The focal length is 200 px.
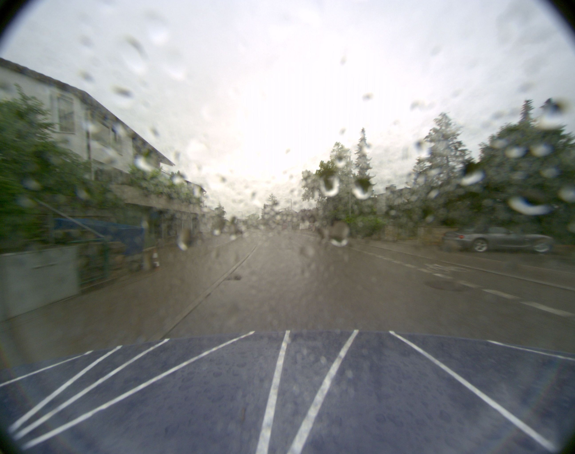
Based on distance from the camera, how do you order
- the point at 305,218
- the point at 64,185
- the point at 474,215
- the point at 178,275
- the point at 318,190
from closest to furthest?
the point at 178,275 → the point at 64,185 → the point at 474,215 → the point at 318,190 → the point at 305,218

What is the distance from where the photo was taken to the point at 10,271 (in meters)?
3.29

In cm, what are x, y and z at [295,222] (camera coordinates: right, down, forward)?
(176, -160, 5115)

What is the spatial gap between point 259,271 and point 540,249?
12.2 m

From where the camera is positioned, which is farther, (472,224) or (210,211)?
(210,211)

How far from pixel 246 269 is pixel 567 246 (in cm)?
1653

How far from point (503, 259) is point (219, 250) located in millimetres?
14187

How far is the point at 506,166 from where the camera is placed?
35.0 ft

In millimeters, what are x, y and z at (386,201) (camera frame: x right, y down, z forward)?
(13383, -3799, 27448)

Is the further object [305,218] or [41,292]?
[305,218]

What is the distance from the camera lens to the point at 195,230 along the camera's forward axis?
2933cm

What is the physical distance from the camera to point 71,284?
4226 mm

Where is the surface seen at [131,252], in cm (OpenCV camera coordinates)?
(-531, 80, 683)

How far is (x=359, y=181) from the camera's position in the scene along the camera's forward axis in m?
26.9

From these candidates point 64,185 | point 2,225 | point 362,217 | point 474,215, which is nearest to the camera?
point 2,225

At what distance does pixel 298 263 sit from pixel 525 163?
39.9 ft

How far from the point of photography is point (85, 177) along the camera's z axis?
834 centimetres

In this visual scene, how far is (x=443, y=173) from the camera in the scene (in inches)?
462

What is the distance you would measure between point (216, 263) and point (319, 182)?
1705 cm

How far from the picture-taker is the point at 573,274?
5.69 m

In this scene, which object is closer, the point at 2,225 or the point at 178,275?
the point at 2,225

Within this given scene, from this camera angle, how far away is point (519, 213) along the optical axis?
35.2ft

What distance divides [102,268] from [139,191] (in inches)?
277
